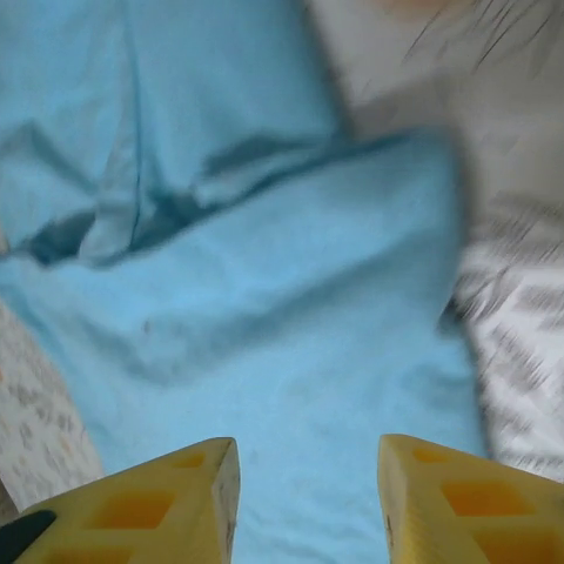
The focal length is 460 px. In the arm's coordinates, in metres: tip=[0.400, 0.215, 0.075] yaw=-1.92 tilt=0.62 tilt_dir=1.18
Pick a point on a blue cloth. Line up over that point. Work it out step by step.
Blue cloth: at (282, 326)
Going straight down, the gripper lands at: (417, 338)
Gap right in the image ≈ -0.045 m
Gap up in the image ≈ -0.006 m, after correcting for the viewing angle (in raw pixels, the point is above the landing spot)
Image right, in the arm's axes = (cos(yaw), sin(yaw)) = (cos(-1.92), sin(-1.92)) = (-0.342, -0.940)
Image up, in the arm's axes = (-sin(yaw), cos(yaw)) = (0.940, -0.342)
Move = gap right · image right + gap up · image up = -0.045 · (-0.342, -0.940) + (-0.006) · (0.940, -0.342) = (0.010, 0.044) m
Target = tip + move = (0.400, 0.215) + (0.010, 0.044) = (0.410, 0.259) m
Length of the move = √(0.010² + 0.044²) = 0.045 m
Lined up before the move (within 0.02 m)? 0.045 ≥ 0.02, so no
